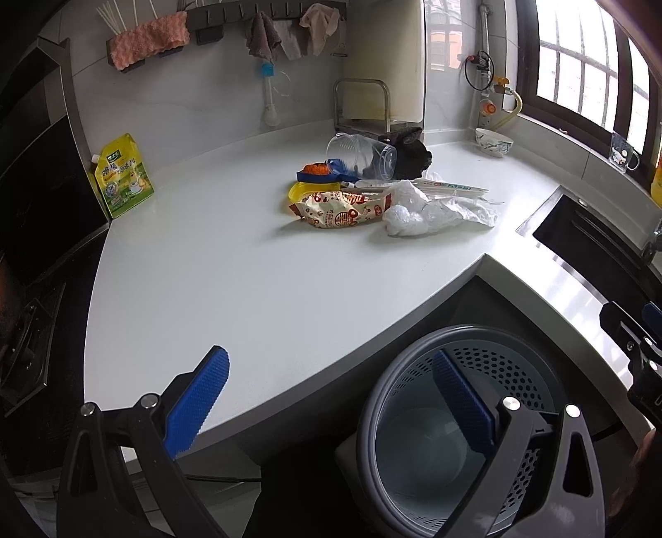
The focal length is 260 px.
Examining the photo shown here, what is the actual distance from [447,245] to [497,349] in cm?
15.3

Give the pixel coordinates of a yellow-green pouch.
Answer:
(122, 176)

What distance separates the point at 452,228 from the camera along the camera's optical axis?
11.87 inches

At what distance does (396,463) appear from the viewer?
0.359 metres

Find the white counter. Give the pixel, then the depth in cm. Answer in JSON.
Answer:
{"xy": [215, 265], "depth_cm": 27.4}

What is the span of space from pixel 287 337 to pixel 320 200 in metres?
0.171

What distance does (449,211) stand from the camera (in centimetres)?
26.3

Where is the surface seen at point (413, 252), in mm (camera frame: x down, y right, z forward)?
(-29, 92, 271)

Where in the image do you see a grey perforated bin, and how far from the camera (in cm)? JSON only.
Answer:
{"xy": [451, 435], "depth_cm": 37.2}

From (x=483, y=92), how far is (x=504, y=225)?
1.843ft

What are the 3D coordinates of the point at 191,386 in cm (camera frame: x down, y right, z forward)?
(4.0, -5.1, 7.6)

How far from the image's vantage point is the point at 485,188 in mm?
392

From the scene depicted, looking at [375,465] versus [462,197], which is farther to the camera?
[462,197]

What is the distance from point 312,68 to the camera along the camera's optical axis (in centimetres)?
50.7

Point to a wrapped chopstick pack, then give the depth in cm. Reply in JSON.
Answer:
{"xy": [451, 187], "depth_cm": 30.0}

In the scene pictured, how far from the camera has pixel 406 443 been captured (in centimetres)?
38.3

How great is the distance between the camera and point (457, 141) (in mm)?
607

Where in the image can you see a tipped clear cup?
(362, 157)

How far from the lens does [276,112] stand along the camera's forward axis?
0.554 meters

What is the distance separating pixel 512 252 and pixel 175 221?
1.664 feet

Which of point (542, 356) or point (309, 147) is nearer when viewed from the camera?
point (542, 356)

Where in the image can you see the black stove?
[37,215]

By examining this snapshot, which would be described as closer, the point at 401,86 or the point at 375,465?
the point at 375,465
